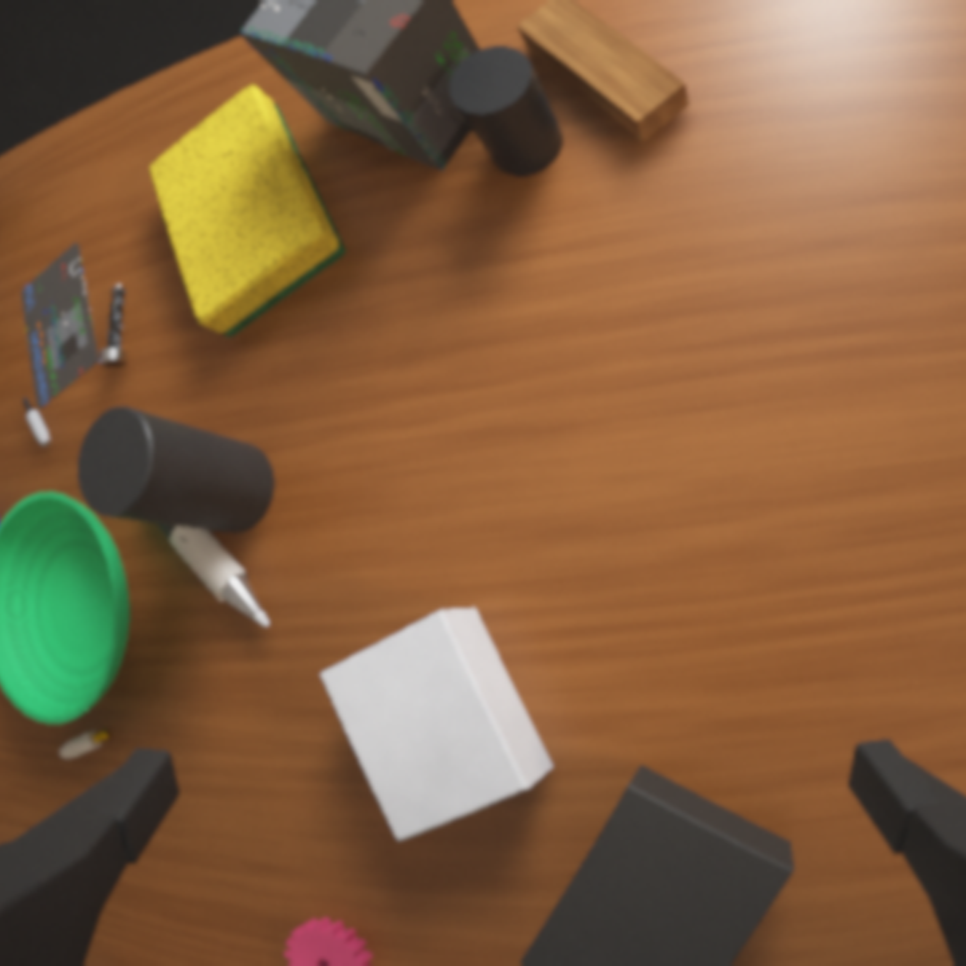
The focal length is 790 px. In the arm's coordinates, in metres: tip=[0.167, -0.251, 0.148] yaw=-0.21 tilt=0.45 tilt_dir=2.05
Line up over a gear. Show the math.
Gear: pixel (326, 945)
Where the gripper would land: (658, 665)
Error right in the image: about -0.137 m
Error up in the image: about -0.126 m
Image right, in the arm's axes = (cos(yaw), sin(yaw)) = (cos(-0.21), sin(-0.21)) = (0.978, -0.208)
Image up, in the arm's axes = (-sin(yaw), cos(yaw)) = (0.208, 0.978)
Move = error right * image right + error up * image up = -0.137 * (0.978, -0.208) + (-0.126) * (0.208, 0.978) = (-0.160, -0.095) m
Target = tip + move = (0.167, -0.251) + (-0.160, -0.095) = (0.007, -0.346) m
Length of the move = sqrt((-0.160)^2 + (-0.095)^2) = 0.186 m
Lined up before the move (within 0.02 m)? 0.186 >= 0.02, so no
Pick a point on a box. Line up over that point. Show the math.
Box: pixel (666, 884)
Where the gripper would land: (658, 665)
Error right in the image: about 0.007 m
Error up in the image: about -0.071 m
Image right, in the arm's axes = (cos(yaw), sin(yaw)) = (cos(-0.21), sin(-0.21)) = (0.978, -0.208)
Image up, in the arm's axes = (-sin(yaw), cos(yaw)) = (0.208, 0.978)
Move = error right * image right + error up * image up = 0.007 * (0.978, -0.208) + (-0.071) * (0.208, 0.978) = (-0.008, -0.071) m
Target = tip + move = (0.167, -0.251) + (-0.008, -0.071) = (0.159, -0.322) m
Length of the move = sqrt((-0.008)^2 + (-0.071)^2) = 0.071 m
Lined up before the move (within 0.02 m)? 0.071 >= 0.02, so no
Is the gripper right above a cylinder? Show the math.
Cylinder: pixel (173, 473)
Where the gripper would land: (658, 665)
Error right in the image: about -0.163 m
Error up in the image: about 0.069 m
Image right, in the arm's axes = (cos(yaw), sin(yaw)) = (cos(-0.21), sin(-0.21)) = (0.978, -0.208)
Image up, in the arm's axes = (-sin(yaw), cos(yaw)) = (0.208, 0.978)
Move = error right * image right + error up * image up = -0.163 * (0.978, -0.208) + 0.069 * (0.208, 0.978) = (-0.145, 0.101) m
Target = tip + move = (0.167, -0.251) + (-0.145, 0.101) = (0.022, -0.150) m
Length of the move = sqrt((-0.145)^2 + 0.101^2) = 0.177 m
Lined up (within 0.02 m)? 0.177 >= 0.02, so no
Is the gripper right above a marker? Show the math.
Marker: pixel (216, 567)
Where the gripper would land: (658, 665)
Error right in the image: about -0.183 m
Error up in the image: about 0.037 m
Image right, in the arm's axes = (cos(yaw), sin(yaw)) = (cos(-0.21), sin(-0.21)) = (0.978, -0.208)
Image up, in the arm's axes = (-sin(yaw), cos(yaw)) = (0.208, 0.978)
Move = error right * image right + error up * image up = -0.183 * (0.978, -0.208) + 0.037 * (0.208, 0.978) = (-0.171, 0.074) m
Target = tip + move = (0.167, -0.251) + (-0.171, 0.074) = (-0.004, -0.177) m
Length of the move = sqrt((-0.171)^2 + 0.074^2) = 0.186 m
Lined up (within 0.02 m)? 0.186 >= 0.02, so no
